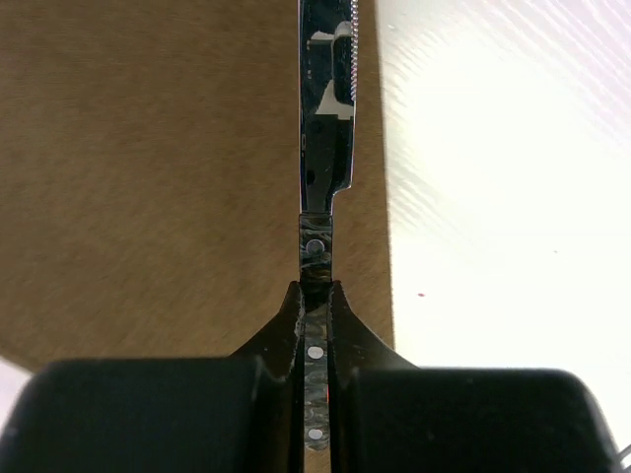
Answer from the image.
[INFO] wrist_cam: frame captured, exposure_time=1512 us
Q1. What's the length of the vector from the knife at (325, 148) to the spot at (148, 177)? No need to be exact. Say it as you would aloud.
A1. One hundred twenty-four millimetres

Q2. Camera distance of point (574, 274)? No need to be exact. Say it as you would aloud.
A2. Two hundred thirty-one millimetres

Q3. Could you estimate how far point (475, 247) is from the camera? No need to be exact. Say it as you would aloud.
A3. Two hundred twenty-four millimetres

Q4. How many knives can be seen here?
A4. There is one knife.

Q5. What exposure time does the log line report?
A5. The log reports an exposure time of 1512 us.

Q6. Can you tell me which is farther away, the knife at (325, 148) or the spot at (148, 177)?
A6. The spot at (148, 177)

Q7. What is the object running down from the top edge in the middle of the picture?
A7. It is a knife with a shiny serrated blade and a dark, riveted handle.

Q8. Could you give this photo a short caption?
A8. A gripper's dark fingers close around the handle of a serrated knife above a brown surface.

